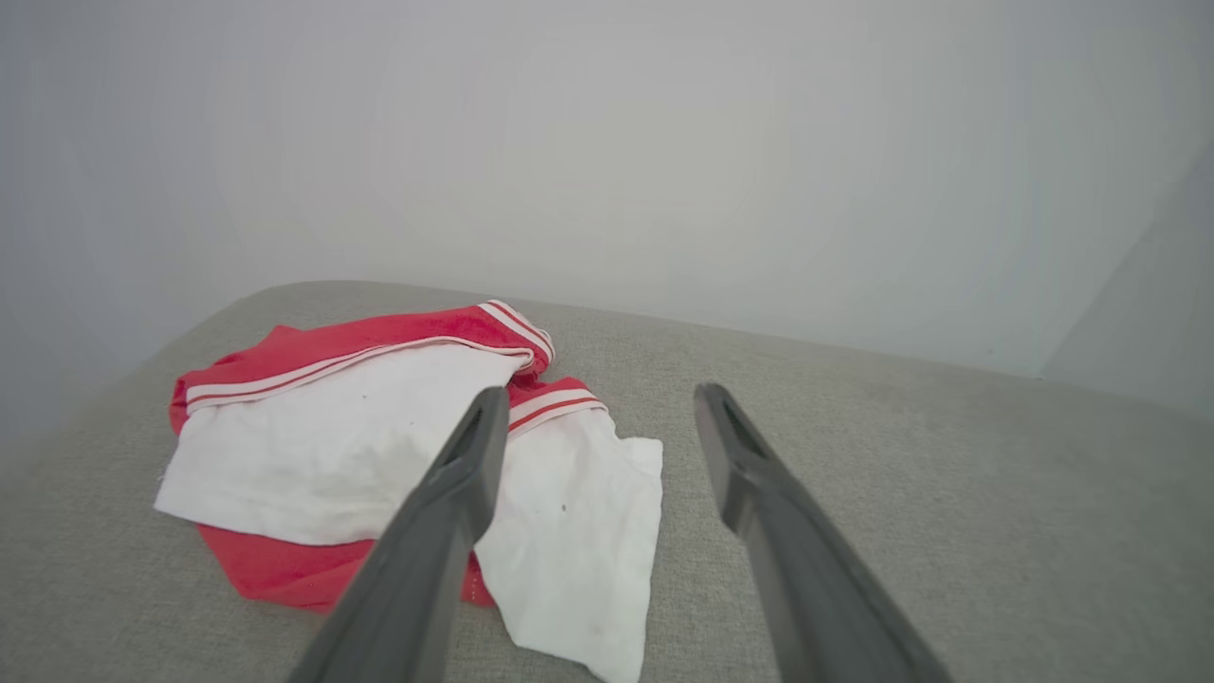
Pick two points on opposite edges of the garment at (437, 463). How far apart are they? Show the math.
Real span ≈ 24.5 cm
Endpoints: (173, 401), (659, 516)
Apparent span = √((659 − 173)² + (516 − 401)²) = 499 px
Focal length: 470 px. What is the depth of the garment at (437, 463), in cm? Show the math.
Depth = focal length × real span ÷ apparent span = 470 × 24.5 ÷ 499 = 23.1 cm
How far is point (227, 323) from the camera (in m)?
0.387
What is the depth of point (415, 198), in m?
0.562
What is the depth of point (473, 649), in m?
0.188
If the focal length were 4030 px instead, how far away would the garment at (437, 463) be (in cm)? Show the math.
Depth = focal length × real span ÷ apparent span = 4030 × 24.5 ÷ 499 = 197.9 cm
